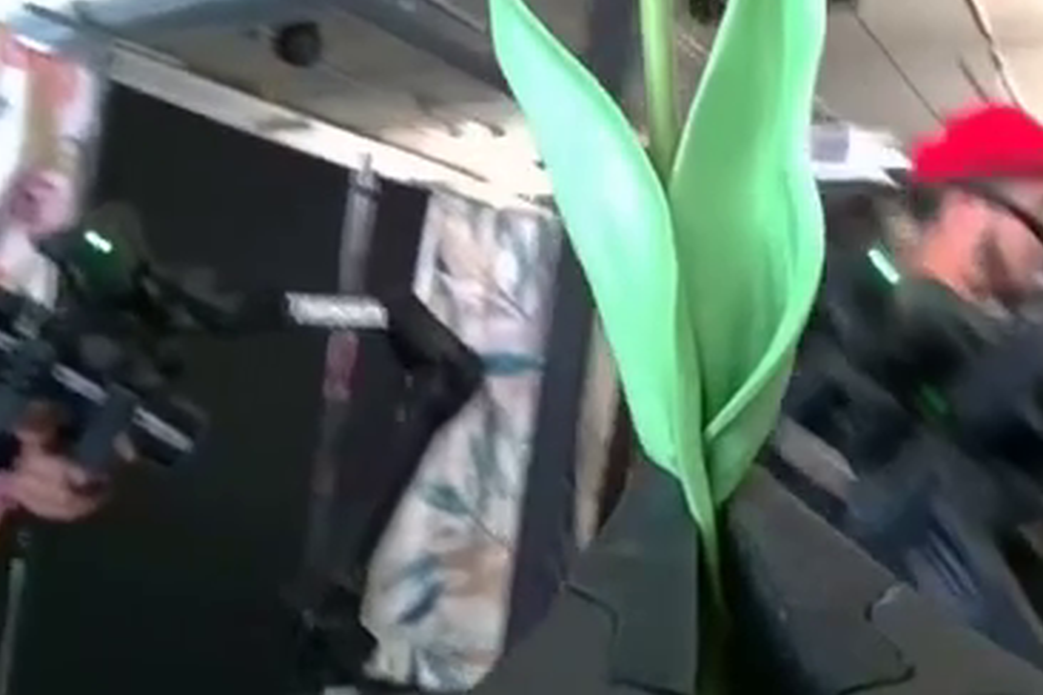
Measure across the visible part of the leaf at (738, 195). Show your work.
Actual span ~ 1.6 cm
Opposite edges: (670, 195), (816, 197)
Span in pixels = sqrt((816 - 670)**2 + (197 - 195)**2) = 146 px
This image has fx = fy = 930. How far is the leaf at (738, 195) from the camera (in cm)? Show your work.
Depth = focal length * actual span / span in pixels = 930 * 1.6 / 146 = 10.2 cm
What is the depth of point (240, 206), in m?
2.497
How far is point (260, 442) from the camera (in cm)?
272.5
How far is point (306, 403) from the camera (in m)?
2.845
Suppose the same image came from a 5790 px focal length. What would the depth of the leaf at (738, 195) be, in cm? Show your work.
Depth = focal length * actual span / span in pixels = 5790 * 1.6 / 146 = 63.5 cm
